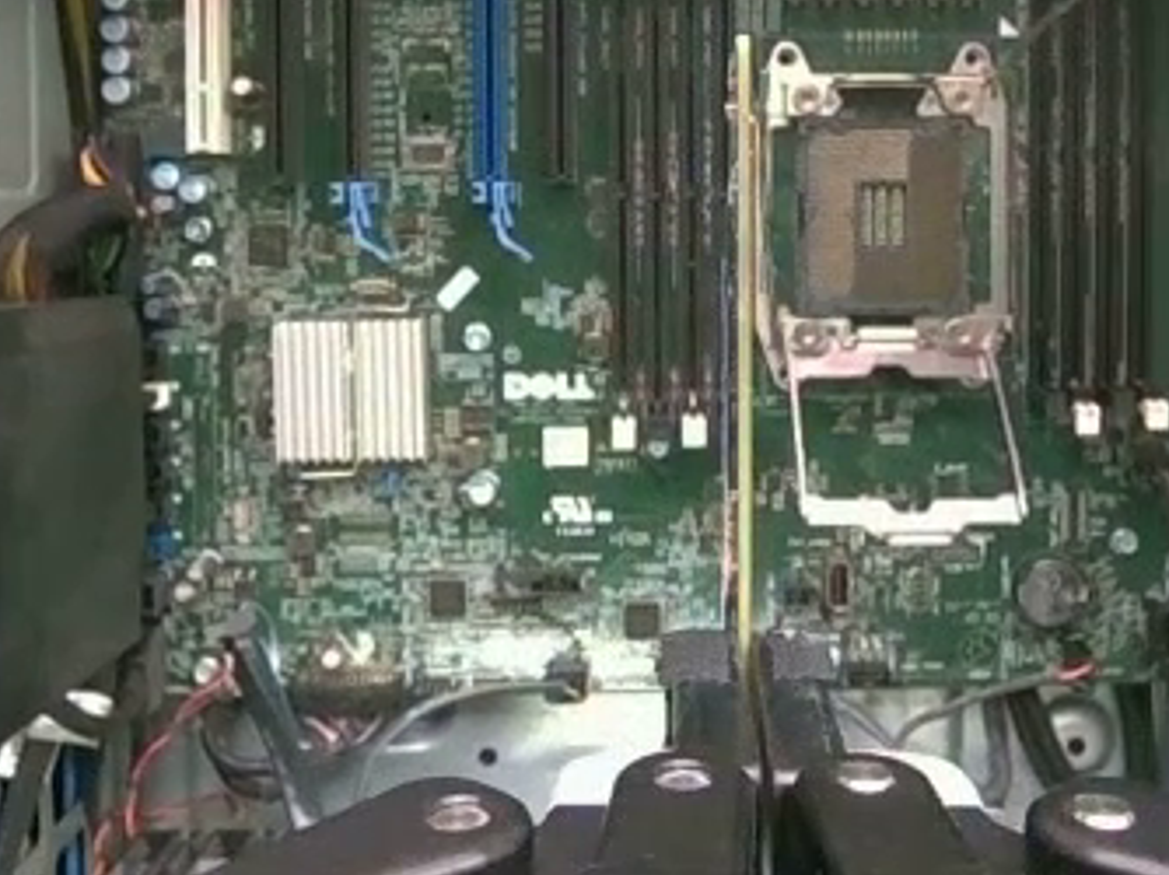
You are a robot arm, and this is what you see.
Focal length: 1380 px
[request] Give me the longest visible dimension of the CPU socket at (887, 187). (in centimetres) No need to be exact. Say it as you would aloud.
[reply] Fourteen centimetres.
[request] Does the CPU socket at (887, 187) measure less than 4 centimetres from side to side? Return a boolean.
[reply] False
